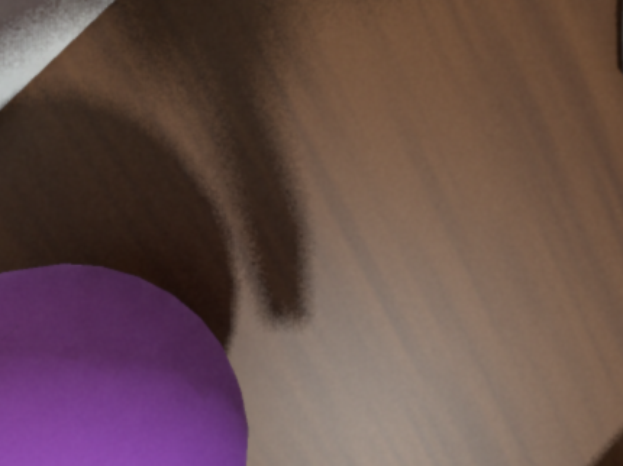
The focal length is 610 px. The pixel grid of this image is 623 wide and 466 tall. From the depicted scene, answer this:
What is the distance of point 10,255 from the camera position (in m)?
0.14

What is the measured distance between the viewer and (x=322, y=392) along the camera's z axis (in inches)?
5.75

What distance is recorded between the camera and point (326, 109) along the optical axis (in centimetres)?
13.0

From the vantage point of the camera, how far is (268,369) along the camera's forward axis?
0.14 meters

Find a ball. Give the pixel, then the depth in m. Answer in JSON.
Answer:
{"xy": [38, 458], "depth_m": 0.080}

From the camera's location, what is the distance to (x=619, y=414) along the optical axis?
14.9 centimetres

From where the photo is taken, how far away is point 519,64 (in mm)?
129

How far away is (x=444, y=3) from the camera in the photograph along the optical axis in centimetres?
12.6

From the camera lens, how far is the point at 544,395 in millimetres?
148
